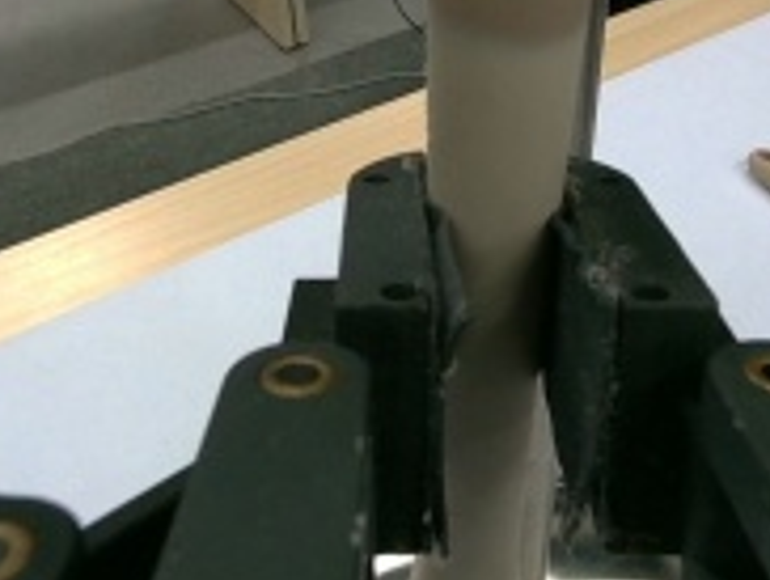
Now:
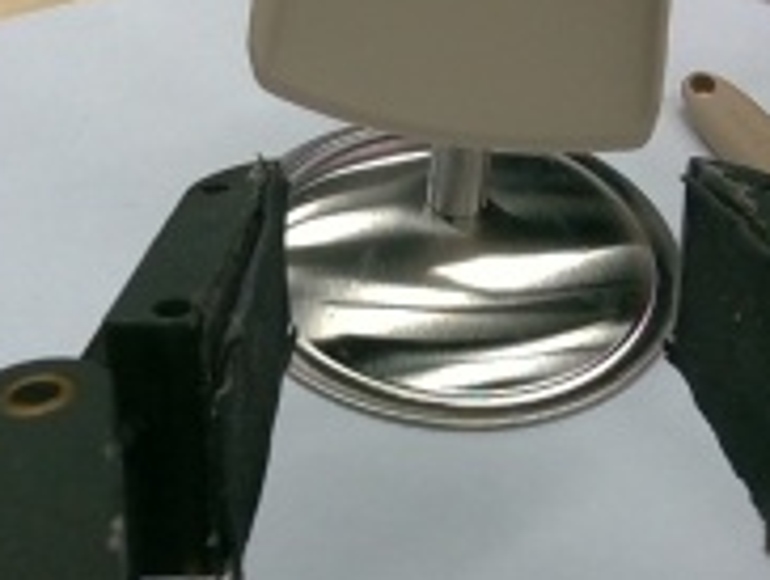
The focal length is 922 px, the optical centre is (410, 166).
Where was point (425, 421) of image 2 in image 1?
out of view
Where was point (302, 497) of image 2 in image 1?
out of view
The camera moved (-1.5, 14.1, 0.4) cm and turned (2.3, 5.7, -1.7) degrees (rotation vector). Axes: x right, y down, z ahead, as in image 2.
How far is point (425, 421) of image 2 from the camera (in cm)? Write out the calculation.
Match in image 1: out of view, so can't triangulate
Depth ≈ 24.4 cm
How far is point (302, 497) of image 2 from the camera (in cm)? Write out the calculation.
Match in image 1: out of view, so can't triangulate
Depth ≈ 22.6 cm
